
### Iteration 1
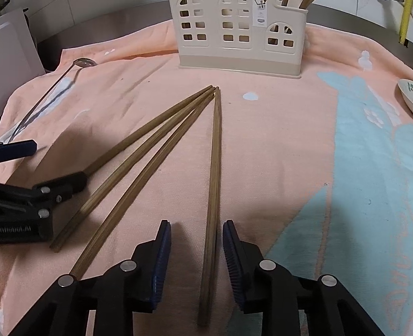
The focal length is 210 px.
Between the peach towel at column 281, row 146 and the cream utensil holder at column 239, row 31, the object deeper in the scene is the cream utensil holder.
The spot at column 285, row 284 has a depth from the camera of 65 mm.
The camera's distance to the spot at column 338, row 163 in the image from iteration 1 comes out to 157 mm.

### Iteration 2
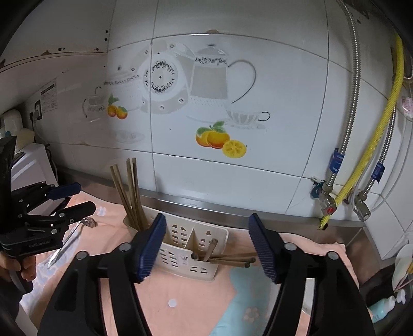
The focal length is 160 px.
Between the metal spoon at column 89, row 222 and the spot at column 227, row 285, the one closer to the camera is the spot at column 227, row 285.
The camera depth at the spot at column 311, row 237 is 337 mm.
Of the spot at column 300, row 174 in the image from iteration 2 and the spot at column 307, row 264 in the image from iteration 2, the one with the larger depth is the spot at column 300, row 174 in the image from iteration 2.
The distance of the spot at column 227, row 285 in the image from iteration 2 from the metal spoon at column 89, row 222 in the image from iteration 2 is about 425 mm.
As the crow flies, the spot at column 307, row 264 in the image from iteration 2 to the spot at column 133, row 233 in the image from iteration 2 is 290 mm.
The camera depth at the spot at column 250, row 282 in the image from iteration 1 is 71 mm.
